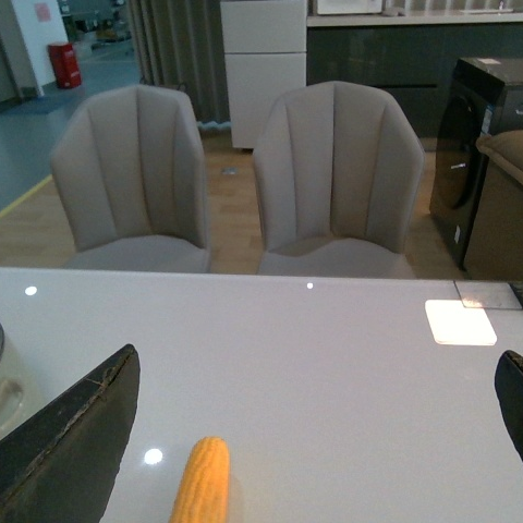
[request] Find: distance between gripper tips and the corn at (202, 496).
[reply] It's 33 centimeters.
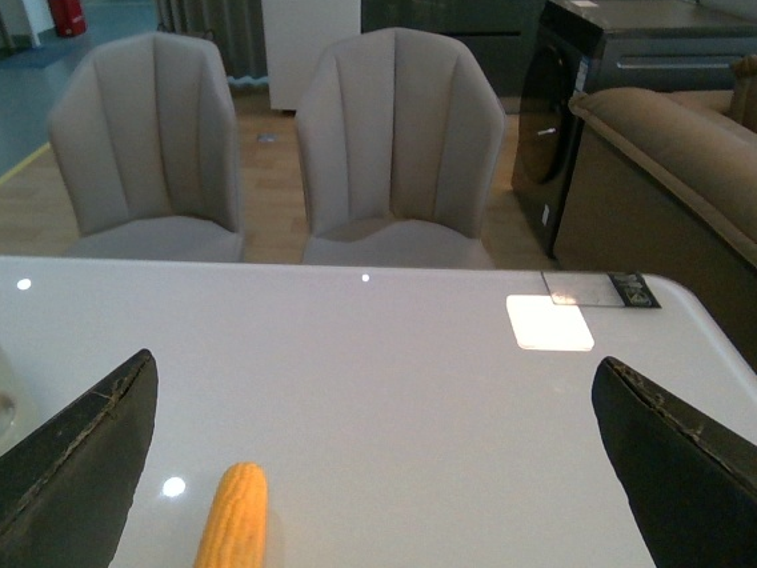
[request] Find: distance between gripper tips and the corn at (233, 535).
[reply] It's 33 centimeters.
